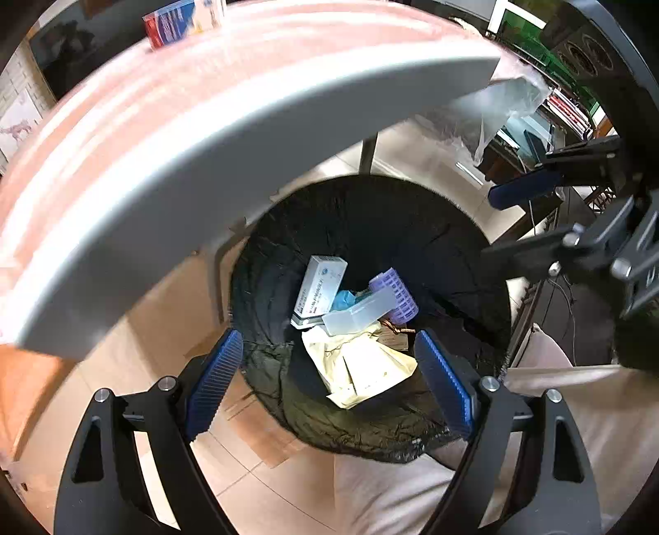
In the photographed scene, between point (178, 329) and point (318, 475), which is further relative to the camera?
point (178, 329)

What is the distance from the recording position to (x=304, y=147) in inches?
2.95

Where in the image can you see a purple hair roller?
[397, 296]

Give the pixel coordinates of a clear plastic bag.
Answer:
(506, 103)

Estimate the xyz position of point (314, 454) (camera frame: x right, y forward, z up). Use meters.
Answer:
(-0.043, 0.684, -0.612)

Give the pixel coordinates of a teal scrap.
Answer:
(341, 299)

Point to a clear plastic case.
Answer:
(358, 310)

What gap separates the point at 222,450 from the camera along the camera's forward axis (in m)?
0.667

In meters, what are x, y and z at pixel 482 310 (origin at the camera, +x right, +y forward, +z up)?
(0.156, 0.220, -0.040)

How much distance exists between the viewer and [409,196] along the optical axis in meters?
0.233

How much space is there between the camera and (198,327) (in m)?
0.791

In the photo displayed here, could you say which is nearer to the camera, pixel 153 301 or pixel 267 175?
pixel 267 175

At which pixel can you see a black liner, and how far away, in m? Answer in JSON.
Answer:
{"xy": [370, 197], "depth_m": 0.239}

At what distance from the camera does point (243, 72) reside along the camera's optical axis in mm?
60

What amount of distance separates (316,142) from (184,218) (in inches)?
1.91

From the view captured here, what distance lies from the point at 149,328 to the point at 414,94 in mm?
1032

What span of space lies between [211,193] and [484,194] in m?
1.359

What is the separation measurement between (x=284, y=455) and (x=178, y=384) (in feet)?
2.777

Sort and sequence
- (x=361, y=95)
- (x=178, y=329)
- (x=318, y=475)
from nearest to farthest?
1. (x=361, y=95)
2. (x=318, y=475)
3. (x=178, y=329)

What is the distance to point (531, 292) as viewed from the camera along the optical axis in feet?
2.609

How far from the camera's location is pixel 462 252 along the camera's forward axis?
9.32 inches

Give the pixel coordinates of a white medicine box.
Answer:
(319, 288)

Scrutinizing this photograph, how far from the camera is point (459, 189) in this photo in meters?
1.067
